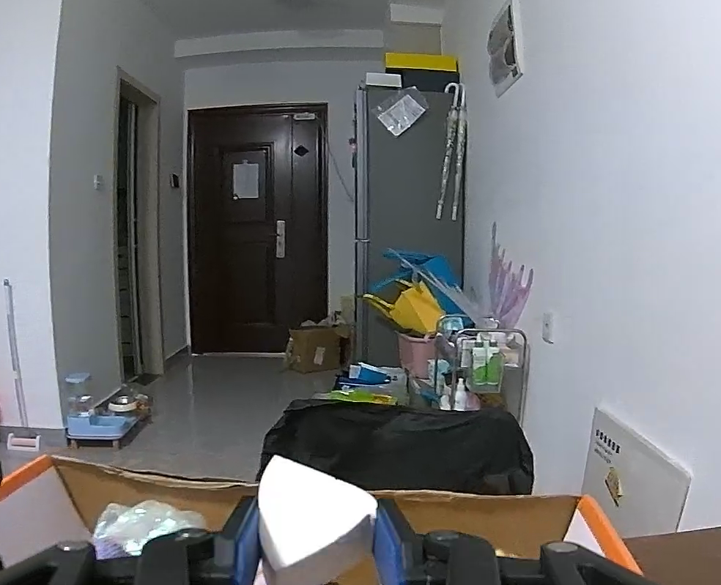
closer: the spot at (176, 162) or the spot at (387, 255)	the spot at (387, 255)
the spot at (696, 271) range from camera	3 ft
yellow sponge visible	no
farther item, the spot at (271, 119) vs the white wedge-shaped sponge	the spot at (271, 119)
